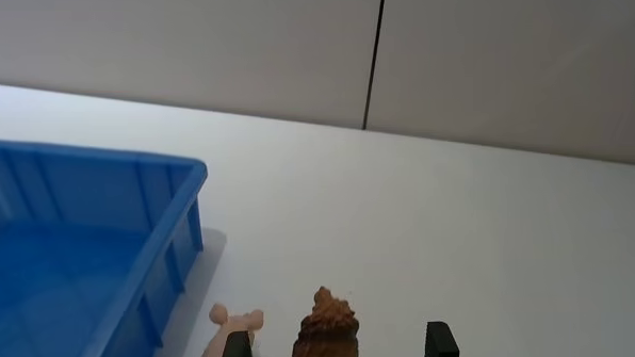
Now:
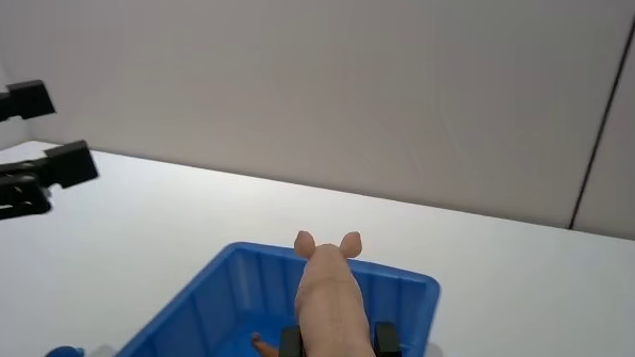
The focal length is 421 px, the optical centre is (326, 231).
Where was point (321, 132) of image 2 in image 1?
[107, 34]
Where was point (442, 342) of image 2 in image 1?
[229, 231]
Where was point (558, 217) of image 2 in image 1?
[352, 120]
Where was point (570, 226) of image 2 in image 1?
[363, 127]
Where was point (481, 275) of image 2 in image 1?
[275, 171]
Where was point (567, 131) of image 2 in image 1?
[350, 32]
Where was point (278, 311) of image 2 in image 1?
[48, 218]
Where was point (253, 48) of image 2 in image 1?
out of view
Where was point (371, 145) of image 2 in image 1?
[166, 48]
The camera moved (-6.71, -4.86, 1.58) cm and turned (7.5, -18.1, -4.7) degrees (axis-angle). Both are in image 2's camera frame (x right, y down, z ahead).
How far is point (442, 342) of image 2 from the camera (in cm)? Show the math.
Same point in image 1: (229, 231)
Lens distortion: small
With the camera's turn undone = (229, 231) rotated by (-7.5, 18.1, 4.7) degrees = (362, 284)
Disparity in x = 362 - 442 = -80 px
Pixels from centre = 362 - 326 = 36 px
Depth = (focal length × move right - pixels from centre × move ahead) / disparity = (421 × (-6.71) - 36 × 1.58) / (-80) = (-2824.91 - 56.88) / (-80) = -2881.79 / (-80) = 36.0 cm
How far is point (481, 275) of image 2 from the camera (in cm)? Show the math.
Same point in image 1: (275, 171)
Lens distortion: small
With the camera's turn undone = (275, 171) rotated by (-7.5, 18.1, 4.7) degrees = (412, 228)
Disparity in x = 412 - 481 = -69 px
Pixels from centre = 412 - 326 = 86 px
Depth = (focal length × move right - pixels from centre × move ahead) / disparity = (421 × (-6.71) - 86 × 1.58) / (-69) = (-2824.91 - 135.88) / (-69) = -2960.79 / (-69) = 42.9 cm
